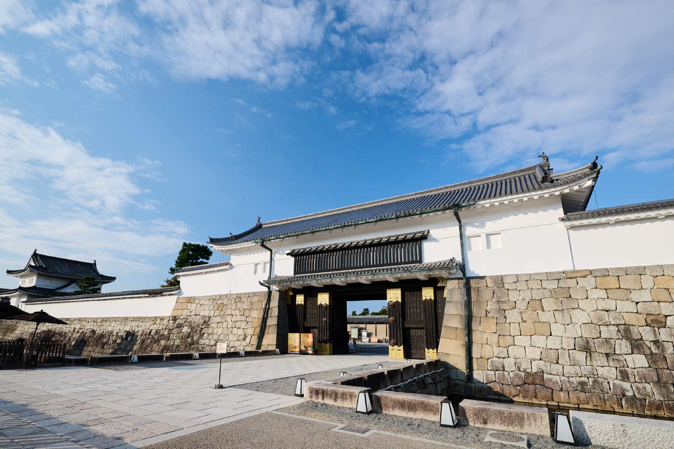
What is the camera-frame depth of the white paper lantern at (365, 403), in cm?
588.7
